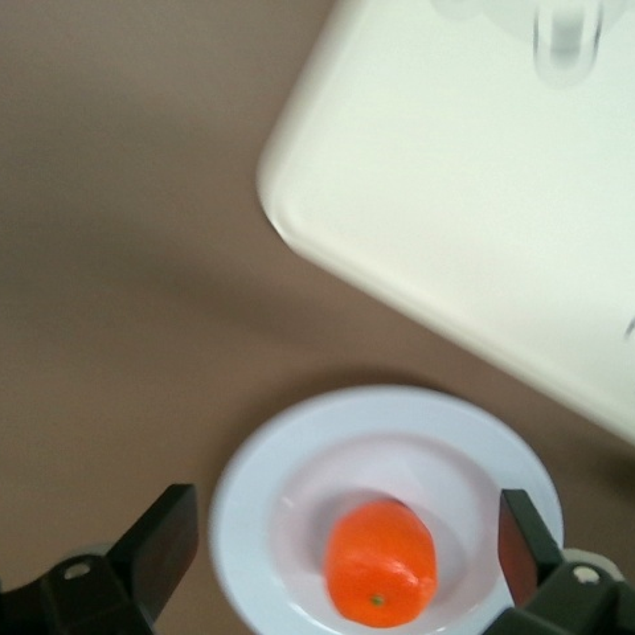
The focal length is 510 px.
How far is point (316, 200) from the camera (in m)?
0.290
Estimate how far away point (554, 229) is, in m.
0.294
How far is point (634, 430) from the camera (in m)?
0.329
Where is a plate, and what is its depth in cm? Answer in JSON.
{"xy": [417, 446], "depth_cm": 32.7}
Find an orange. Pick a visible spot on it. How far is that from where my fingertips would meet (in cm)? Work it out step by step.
Where the fingertips would meet: pixel (349, 517), depth ≈ 16.4 cm
Orange: pixel (381, 552), depth ≈ 30.2 cm
Ahead = object depth − fingertip depth = 30.2 − 16.4 = 13.8 cm
Right of the fingertips ≈ 1.1 cm
Down from the fingertips ≈ 7.3 cm
Total distance = √(ahead² + right² + down²) = √(13.8² + 1.1² + 7.3²) = 15.7 cm
